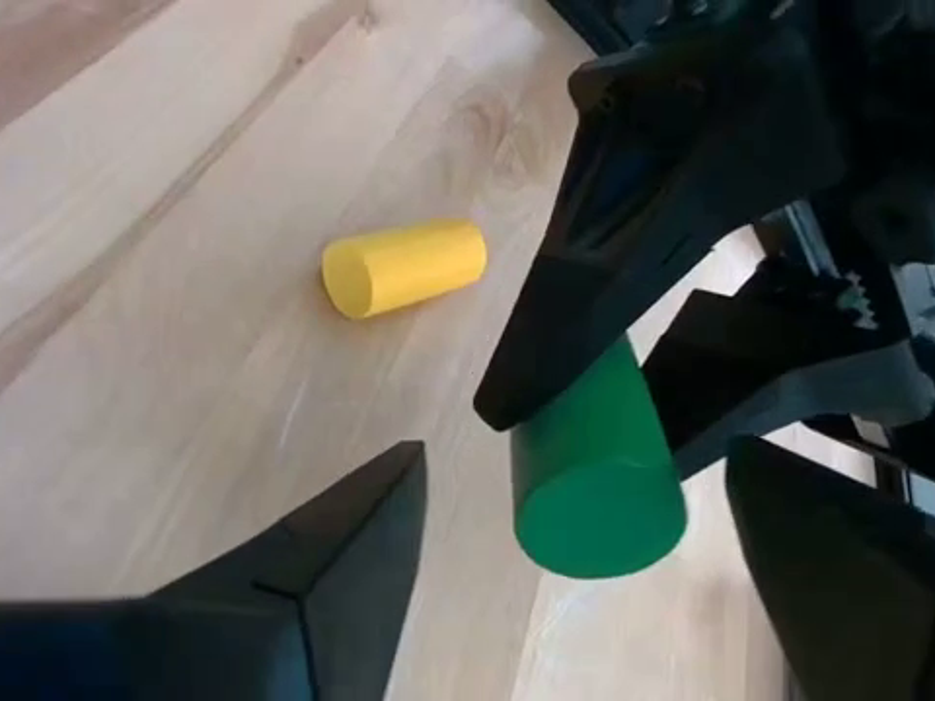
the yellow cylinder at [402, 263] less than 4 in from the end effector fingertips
no
